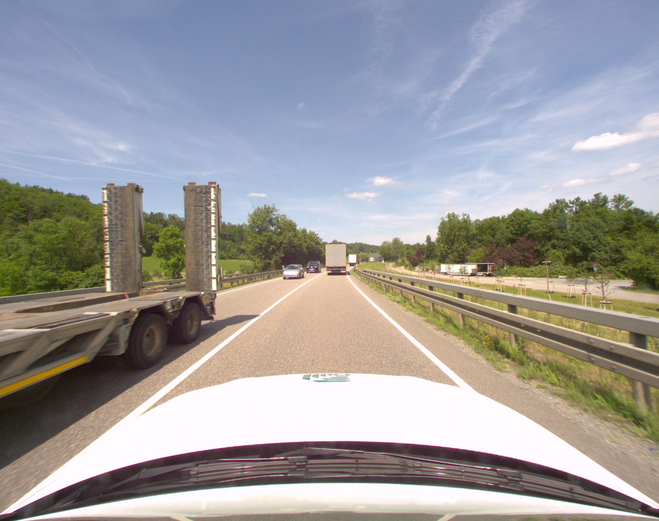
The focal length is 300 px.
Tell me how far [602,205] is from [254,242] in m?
84.4

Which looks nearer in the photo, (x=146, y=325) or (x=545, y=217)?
(x=146, y=325)

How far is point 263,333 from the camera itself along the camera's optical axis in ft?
21.2

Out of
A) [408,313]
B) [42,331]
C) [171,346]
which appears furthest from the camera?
[408,313]

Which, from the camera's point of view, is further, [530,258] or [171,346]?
[530,258]

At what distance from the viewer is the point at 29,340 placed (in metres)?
2.55

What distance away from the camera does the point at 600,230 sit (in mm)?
63321

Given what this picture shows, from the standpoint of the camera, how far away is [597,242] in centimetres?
6276

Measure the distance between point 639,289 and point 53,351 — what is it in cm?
6088

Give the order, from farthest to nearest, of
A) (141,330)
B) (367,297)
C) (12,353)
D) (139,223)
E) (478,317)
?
(367,297) > (139,223) > (478,317) > (141,330) > (12,353)

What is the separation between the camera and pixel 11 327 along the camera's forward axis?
113 inches

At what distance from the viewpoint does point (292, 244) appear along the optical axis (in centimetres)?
5968

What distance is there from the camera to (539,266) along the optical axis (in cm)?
7302

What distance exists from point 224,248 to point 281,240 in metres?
45.6

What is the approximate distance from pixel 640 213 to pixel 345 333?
280 feet

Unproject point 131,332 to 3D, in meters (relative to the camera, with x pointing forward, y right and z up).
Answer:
(4.07, -2.79, -0.99)

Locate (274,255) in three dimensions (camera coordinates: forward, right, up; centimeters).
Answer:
(5310, -1012, 99)

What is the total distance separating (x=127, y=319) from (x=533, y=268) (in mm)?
86089

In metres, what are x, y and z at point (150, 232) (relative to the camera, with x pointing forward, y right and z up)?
(7.65, -4.72, 0.73)

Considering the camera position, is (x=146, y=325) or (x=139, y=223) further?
(x=139, y=223)

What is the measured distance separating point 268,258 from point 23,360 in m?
50.8

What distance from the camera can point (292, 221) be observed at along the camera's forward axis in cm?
6211

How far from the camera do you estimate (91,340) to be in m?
3.29
